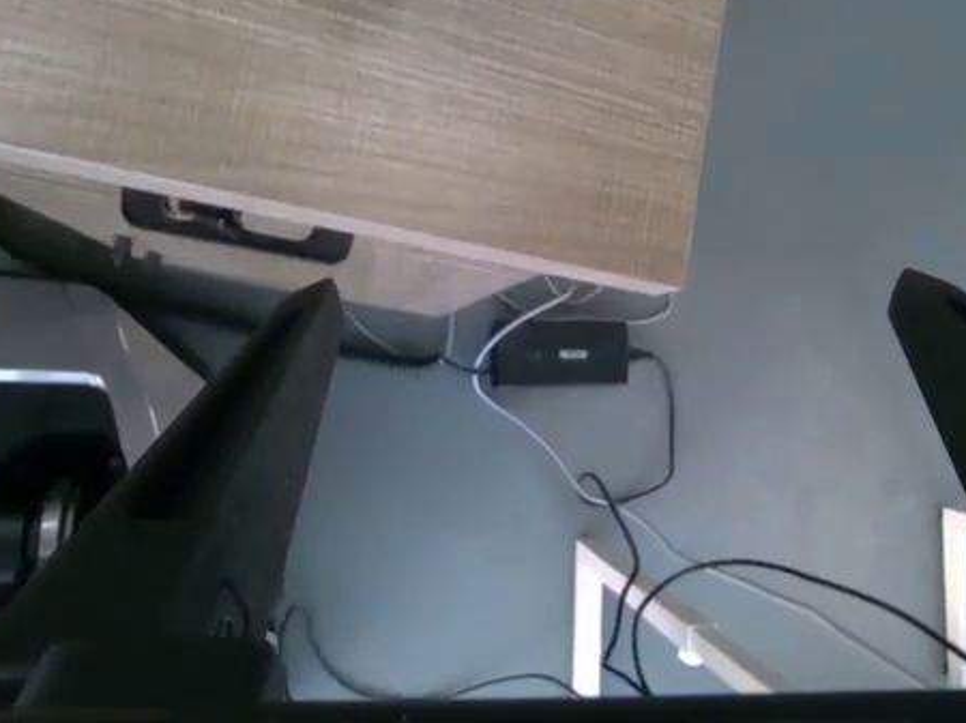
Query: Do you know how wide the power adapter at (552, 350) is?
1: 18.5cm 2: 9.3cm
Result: 2
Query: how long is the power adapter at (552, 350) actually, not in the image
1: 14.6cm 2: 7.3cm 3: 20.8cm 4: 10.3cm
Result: 3
